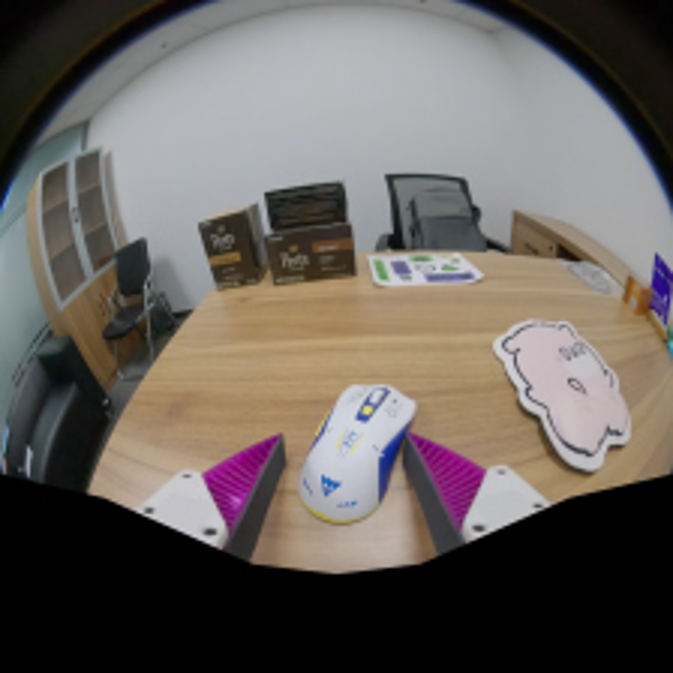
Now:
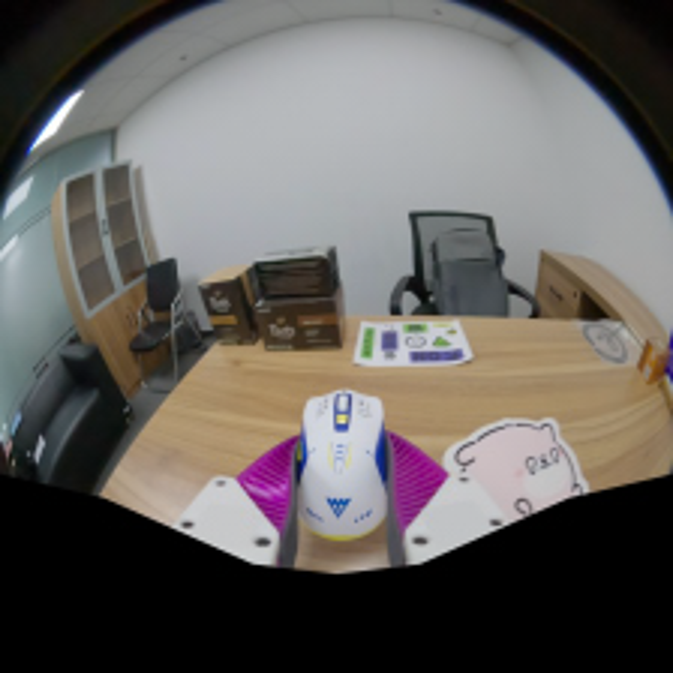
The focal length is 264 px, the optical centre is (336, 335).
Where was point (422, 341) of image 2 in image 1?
[431, 267]
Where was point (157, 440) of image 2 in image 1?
[162, 389]
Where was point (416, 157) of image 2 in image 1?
[389, 126]
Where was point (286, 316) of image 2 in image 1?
[300, 244]
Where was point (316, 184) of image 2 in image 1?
[290, 153]
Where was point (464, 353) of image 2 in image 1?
[474, 274]
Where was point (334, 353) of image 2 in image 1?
[350, 279]
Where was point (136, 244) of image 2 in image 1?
[106, 230]
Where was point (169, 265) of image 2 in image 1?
[139, 247]
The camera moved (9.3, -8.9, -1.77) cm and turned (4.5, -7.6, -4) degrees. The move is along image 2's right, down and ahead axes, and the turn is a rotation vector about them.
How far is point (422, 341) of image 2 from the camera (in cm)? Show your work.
Match in image 1: (431, 267)
Lens distortion: too large to triangulate
Depth by eye ≈ 46.5 cm
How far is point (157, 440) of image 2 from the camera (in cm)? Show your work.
Match in image 1: (162, 389)
Lens distortion: too large to triangulate
Depth by eye ≈ 32.0 cm
